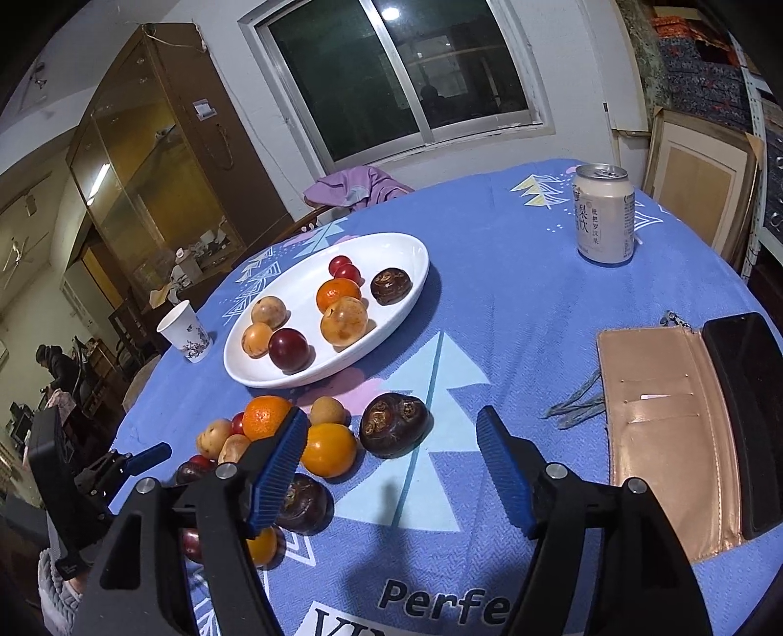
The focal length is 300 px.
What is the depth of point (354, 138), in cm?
129.6
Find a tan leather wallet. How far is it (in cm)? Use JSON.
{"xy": [651, 361], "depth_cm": 14.8}
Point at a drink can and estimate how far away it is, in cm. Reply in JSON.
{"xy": [602, 186], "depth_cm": 19.2}
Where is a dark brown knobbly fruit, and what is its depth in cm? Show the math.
Position in the image: (392, 424)
Endpoints: (387, 458), (399, 393)
Span in pixels = √((399 - 387)² + (458 - 393)²) = 66 px
Real span ≈ 4.3 cm
Depth = focal length · real span / span in pixels = 300 · 4.3 / 66 = 19.5 cm
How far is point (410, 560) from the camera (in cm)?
13.0
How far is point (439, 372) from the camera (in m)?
0.226
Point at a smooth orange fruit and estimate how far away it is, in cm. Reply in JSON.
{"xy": [264, 414], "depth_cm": 20.1}
